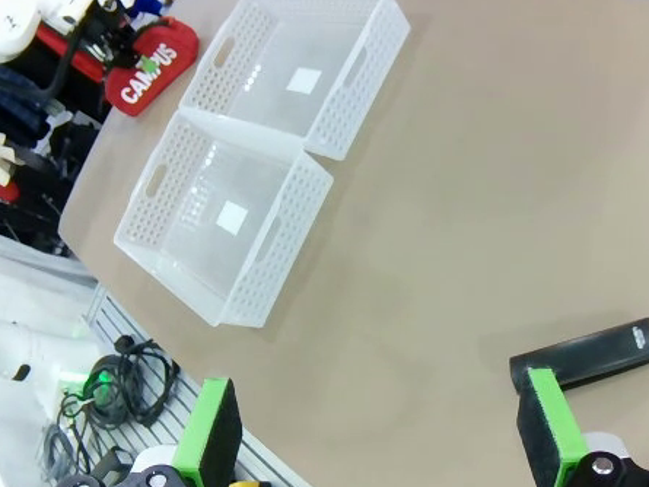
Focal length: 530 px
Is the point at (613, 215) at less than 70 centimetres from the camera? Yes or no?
Yes.
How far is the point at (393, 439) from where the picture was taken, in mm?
Approximately 465 millimetres.
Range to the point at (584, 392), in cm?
Approximately 37.5 centimetres.
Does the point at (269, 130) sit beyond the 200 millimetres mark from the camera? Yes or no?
Yes.
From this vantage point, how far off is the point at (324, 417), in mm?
Approximately 517 millimetres.
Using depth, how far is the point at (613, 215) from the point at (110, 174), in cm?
Approximately 88.0 centimetres.
